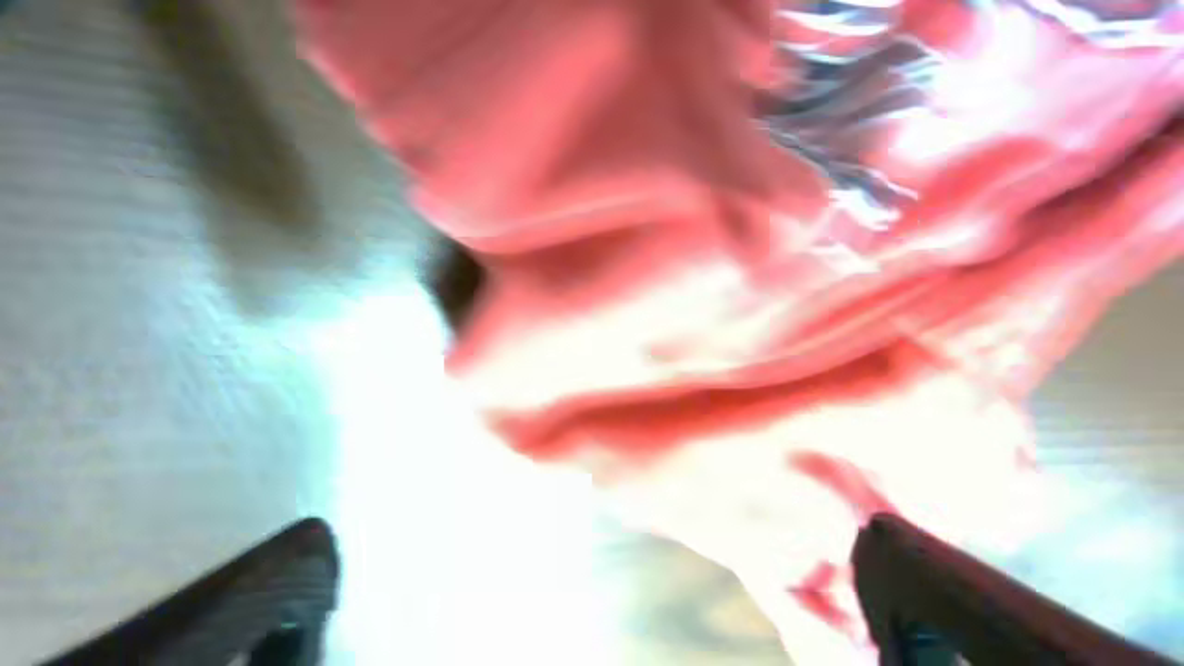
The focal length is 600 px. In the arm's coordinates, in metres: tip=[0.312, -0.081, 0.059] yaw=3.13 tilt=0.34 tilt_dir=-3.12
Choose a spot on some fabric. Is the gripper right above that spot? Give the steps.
Fabric: pixel (705, 147)
Spot straight below the gripper: (500, 348)
Offset right in the picture ≈ 0.039 m
Offset up in the picture ≈ 0.053 m
Picture right, in the arm's axes = (cos(yaw), sin(yaw)) = (cos(3.13), sin(3.13)) = (-1.000, 0.012)
Picture up, in the arm's axes = (-sin(yaw), cos(yaw)) = (-0.012, -1.000)
Move = offset right · picture right + offset up · picture up = 0.039 · (-1.000, 0.012) + 0.053 · (-0.012, -1.000) = (-0.040, -0.053) m
Goal = tip + move = (0.312, -0.081) + (-0.040, -0.053) = (0.272, -0.134) m
Length of the move = √((-0.040)² + (-0.053)²) = 0.066 m
Lined up (within 0.02 m)? 0.066 ≥ 0.02, so no
